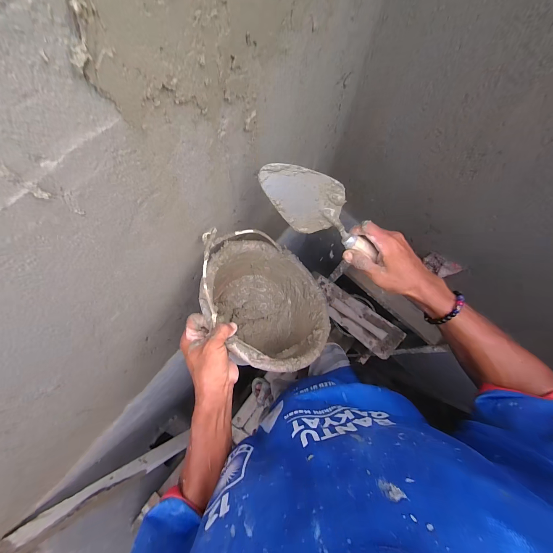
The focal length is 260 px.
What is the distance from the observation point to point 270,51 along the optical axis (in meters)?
0.274

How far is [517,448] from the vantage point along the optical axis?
24.5 cm

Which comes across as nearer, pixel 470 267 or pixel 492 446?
pixel 492 446

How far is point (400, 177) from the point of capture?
58.6 centimetres

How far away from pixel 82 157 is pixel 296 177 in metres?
0.237

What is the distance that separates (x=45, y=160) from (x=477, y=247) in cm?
73.6

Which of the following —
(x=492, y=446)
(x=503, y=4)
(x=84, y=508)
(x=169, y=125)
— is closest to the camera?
(x=169, y=125)

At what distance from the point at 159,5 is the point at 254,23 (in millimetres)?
101

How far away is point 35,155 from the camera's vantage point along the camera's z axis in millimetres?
175

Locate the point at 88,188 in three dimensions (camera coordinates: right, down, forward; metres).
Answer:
(-0.155, -0.073, 0.218)

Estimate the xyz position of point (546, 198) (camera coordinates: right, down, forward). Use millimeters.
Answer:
(414, -119, 405)

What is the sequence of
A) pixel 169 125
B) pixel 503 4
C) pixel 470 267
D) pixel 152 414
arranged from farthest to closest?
1. pixel 152 414
2. pixel 470 267
3. pixel 503 4
4. pixel 169 125

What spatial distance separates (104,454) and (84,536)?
24.3 cm

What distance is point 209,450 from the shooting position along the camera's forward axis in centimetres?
35.5

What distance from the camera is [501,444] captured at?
0.854 ft

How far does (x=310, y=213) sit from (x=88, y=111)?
28.1 centimetres

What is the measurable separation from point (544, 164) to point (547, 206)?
7.6 centimetres

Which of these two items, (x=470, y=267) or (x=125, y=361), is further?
(x=470, y=267)

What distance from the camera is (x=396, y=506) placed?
0.196 m

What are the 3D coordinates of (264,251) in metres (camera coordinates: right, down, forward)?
(-0.025, -0.050, 0.533)

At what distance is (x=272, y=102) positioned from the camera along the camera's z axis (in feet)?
1.114

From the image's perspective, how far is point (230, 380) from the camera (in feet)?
1.186

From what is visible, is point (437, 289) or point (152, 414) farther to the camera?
point (152, 414)
